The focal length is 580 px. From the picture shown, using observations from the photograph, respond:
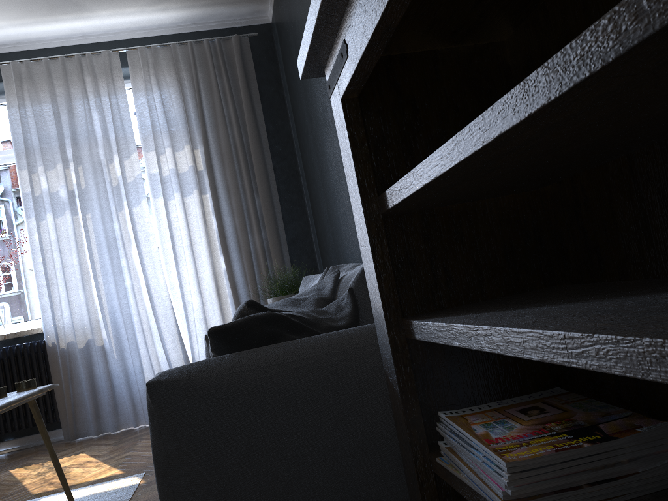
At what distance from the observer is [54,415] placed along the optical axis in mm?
4142

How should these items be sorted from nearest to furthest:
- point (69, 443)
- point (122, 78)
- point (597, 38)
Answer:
point (597, 38) → point (69, 443) → point (122, 78)

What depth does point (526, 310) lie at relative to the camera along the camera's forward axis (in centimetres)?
79

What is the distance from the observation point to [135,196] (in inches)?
168

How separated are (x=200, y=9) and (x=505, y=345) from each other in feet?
14.6

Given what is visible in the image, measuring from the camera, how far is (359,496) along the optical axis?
1165 mm

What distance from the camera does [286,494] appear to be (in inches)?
44.7

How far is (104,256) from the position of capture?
4227mm

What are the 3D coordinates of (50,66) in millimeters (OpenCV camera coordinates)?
(-2095, -1425, 4275)

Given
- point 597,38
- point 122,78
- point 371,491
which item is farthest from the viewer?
point 122,78

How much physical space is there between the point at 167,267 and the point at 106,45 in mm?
1840

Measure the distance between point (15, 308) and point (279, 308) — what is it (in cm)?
365

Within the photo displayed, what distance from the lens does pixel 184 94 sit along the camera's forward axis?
4379 millimetres

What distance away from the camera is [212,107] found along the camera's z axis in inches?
175

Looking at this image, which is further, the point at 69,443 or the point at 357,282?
the point at 69,443

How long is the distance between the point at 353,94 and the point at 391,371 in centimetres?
52

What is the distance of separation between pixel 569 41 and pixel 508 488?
74 cm

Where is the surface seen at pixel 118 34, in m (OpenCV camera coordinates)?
(-1.69, -1.76, 4.54)

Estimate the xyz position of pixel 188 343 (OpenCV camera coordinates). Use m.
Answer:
(-1.07, 0.62, 4.28)

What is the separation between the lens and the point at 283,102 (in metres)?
4.72

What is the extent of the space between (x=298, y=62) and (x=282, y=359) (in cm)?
61

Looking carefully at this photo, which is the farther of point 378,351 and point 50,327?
point 50,327
